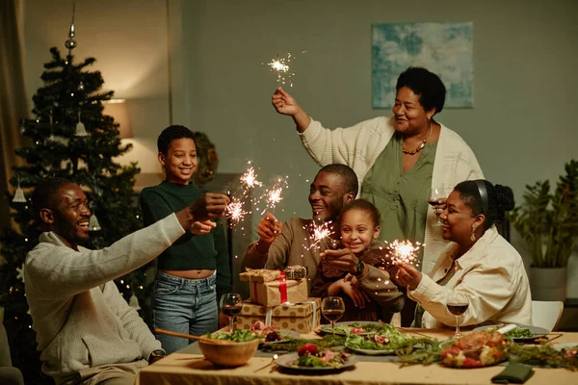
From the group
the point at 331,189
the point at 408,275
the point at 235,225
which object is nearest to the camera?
the point at 408,275

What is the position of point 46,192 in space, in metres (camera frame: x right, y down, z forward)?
(-0.89, 0.00, 2.72)

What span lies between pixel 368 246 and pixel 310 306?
51 centimetres

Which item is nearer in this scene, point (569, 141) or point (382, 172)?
point (382, 172)

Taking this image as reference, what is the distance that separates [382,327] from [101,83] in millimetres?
2977

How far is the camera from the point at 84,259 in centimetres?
248

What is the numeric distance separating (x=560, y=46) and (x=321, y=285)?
3.95 m

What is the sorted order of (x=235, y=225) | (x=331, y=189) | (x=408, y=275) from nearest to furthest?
(x=408, y=275) → (x=331, y=189) → (x=235, y=225)

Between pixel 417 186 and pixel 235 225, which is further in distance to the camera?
pixel 235 225

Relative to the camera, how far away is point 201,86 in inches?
251

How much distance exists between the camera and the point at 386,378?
2.04 m

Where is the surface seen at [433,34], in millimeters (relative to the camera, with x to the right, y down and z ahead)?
(1192, -1311, 6113)

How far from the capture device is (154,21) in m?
6.30

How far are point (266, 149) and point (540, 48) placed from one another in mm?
2429

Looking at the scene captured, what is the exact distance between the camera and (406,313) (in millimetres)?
3383

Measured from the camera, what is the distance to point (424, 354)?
222 cm

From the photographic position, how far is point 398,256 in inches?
127

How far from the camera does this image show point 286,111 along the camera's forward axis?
11.8 ft

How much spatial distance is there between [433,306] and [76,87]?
2.99 metres

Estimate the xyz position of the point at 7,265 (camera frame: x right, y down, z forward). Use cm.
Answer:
(-174, 45, 455)

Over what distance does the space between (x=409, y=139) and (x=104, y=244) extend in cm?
213

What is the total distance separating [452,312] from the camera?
2.48m
